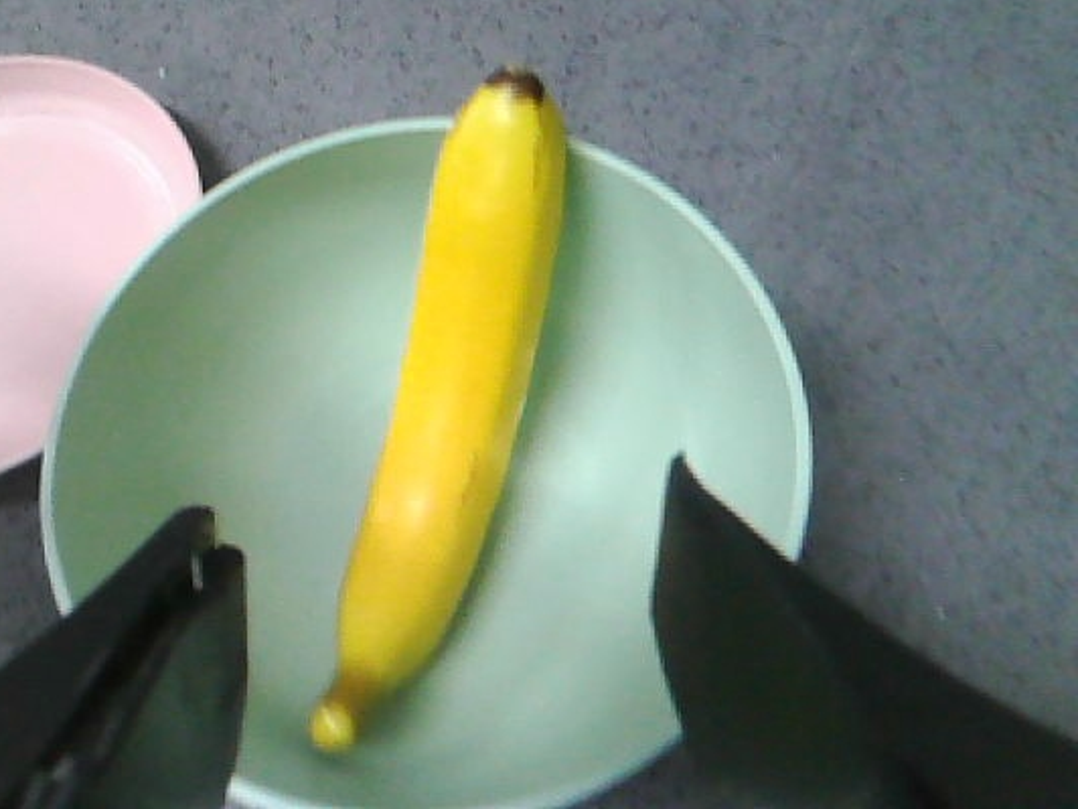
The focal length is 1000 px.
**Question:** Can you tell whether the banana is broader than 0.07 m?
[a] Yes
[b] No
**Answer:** [b] No

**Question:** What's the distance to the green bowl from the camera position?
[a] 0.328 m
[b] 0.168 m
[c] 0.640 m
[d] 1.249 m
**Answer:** [a] 0.328 m

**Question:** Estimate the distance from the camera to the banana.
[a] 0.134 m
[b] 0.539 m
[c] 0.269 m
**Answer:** [c] 0.269 m

